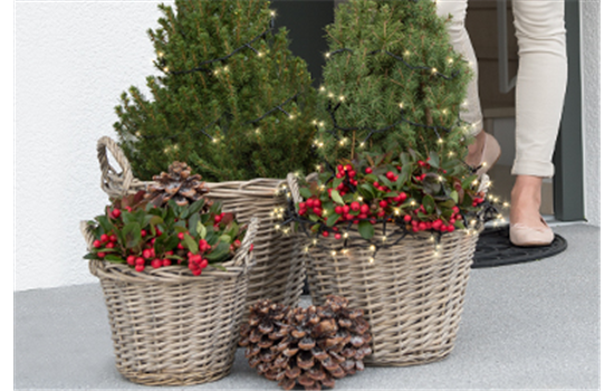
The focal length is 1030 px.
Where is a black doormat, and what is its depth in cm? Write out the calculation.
Pixel: (508, 251)
Edge pixels: (476, 249), (566, 247)
Size in pixels = sqrt((566 - 476)^2 + (249 - 247)^2) = 90 px
True size: about 21.6 cm
Distance from the camera = focal length * true size / size in pixels = 1030 * 21.6 / 90 = 247.2 cm
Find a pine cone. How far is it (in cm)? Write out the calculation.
Pixel: (178, 187)
Edge pixels: (147, 188), (205, 186)
Size in pixels = sqrt((205 - 147)^2 + (188 - 186)^2) = 58 px
True size: about 9.9 cm
Distance from the camera = focal length * true size / size in pixels = 1030 * 9.9 / 58 = 175.8 cm
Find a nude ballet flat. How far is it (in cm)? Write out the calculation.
Pixel: (530, 235)
Edge pixels: (509, 235), (554, 236)
Size in pixels = sqrt((554 - 509)^2 + (236 - 235)^2) = 45 px
True size: about 10.8 cm
Distance from the camera = focal length * true size / size in pixels = 1030 * 10.8 / 45 = 247.2 cm
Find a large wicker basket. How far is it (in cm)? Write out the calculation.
Pixel: (245, 207)
Edge pixels: (99, 140), (303, 267)
Size in pixels = sqrt((303 - 99)^2 + (267 - 140)^2) = 240 px
True size: about 42.9 cm
Distance from the camera = focal length * true size / size in pixels = 1030 * 42.9 / 240 = 184.1 cm
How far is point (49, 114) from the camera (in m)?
2.362
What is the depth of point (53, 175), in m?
2.368
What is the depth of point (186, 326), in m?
1.679
